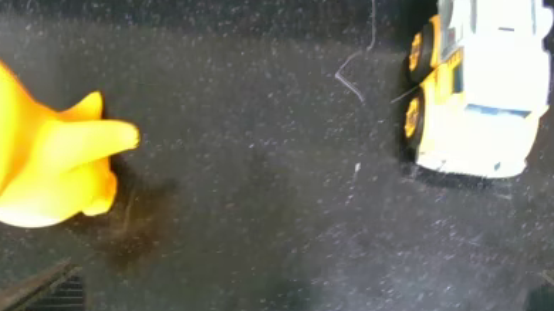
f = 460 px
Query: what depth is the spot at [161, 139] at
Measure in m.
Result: 0.281 metres
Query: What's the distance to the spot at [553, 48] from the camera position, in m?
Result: 0.300 metres
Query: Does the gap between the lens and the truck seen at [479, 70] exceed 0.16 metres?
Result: Yes
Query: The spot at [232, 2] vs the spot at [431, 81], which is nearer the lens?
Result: The spot at [431, 81]
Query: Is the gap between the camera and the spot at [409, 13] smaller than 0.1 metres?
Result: No
